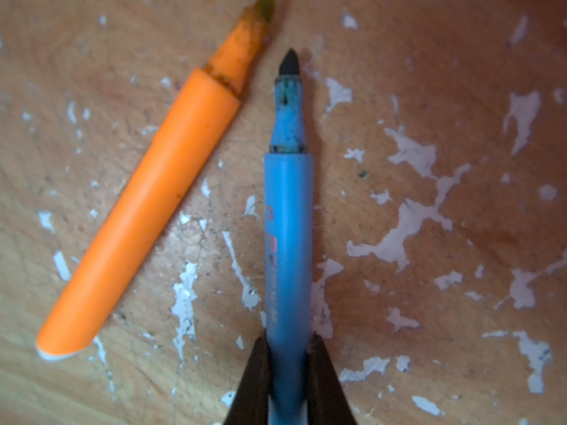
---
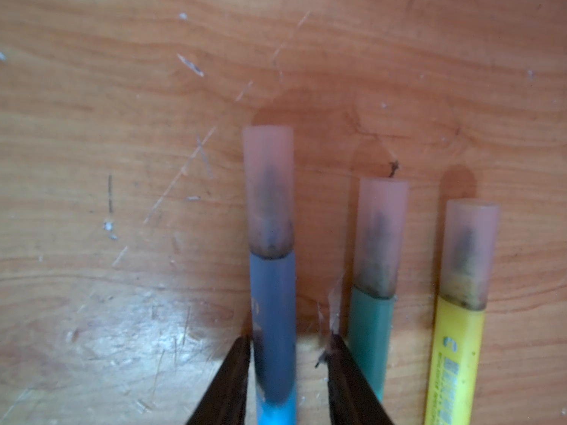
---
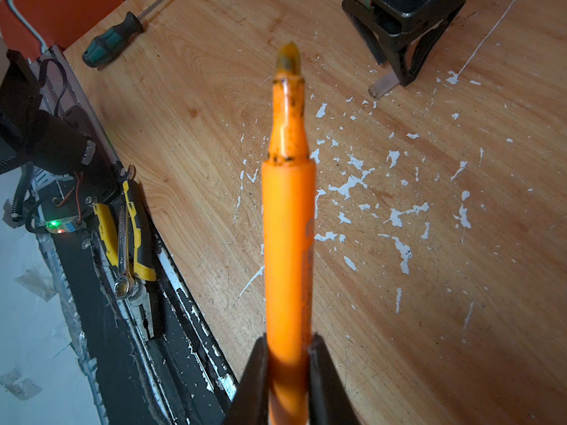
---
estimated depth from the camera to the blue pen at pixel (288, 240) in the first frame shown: 0.08 m.
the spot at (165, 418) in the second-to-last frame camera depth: 0.10 m.
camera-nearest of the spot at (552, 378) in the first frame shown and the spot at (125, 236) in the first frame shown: The spot at (125, 236) in the first frame shown.
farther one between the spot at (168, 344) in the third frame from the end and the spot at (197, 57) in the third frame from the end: The spot at (168, 344) in the third frame from the end.
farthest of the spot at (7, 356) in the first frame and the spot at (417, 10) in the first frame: The spot at (7, 356) in the first frame.
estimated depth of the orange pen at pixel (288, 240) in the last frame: 0.06 m.
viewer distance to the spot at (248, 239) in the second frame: 0.08 m.
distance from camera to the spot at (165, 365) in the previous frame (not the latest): 0.10 m.
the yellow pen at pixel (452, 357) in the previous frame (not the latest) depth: 0.10 m.
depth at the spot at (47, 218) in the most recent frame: 0.35 m.
